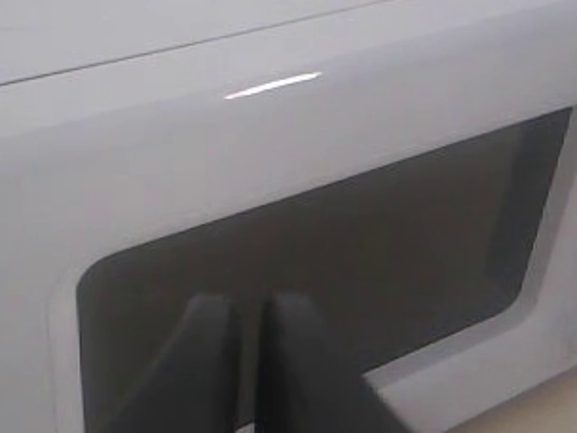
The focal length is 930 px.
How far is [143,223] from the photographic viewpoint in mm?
281

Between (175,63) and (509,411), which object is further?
(509,411)

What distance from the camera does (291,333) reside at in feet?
0.345

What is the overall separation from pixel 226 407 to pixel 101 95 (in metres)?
0.193

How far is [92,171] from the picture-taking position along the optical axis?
26.4cm

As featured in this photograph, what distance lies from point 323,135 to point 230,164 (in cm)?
3.5

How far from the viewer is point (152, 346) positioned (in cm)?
32.2

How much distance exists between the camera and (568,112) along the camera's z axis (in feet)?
1.212

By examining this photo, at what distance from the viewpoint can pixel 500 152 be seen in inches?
14.51

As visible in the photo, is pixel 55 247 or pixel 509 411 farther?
pixel 509 411

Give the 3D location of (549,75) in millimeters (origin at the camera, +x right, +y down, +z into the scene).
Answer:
(96, -52, 345)

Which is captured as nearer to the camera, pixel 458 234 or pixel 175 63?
pixel 175 63

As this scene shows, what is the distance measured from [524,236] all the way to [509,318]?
0.179 feet

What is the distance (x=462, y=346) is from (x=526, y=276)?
4.5 centimetres

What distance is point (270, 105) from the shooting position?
0.930ft

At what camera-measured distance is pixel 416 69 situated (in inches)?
12.08

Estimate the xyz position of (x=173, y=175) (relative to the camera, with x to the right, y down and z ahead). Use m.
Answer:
(-0.034, -0.012, 0.278)

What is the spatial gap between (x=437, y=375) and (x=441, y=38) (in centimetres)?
20.0

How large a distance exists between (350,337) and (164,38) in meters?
0.160

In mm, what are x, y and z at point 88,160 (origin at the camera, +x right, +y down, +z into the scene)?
(-57, -16, 262)

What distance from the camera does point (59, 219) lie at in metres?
0.264
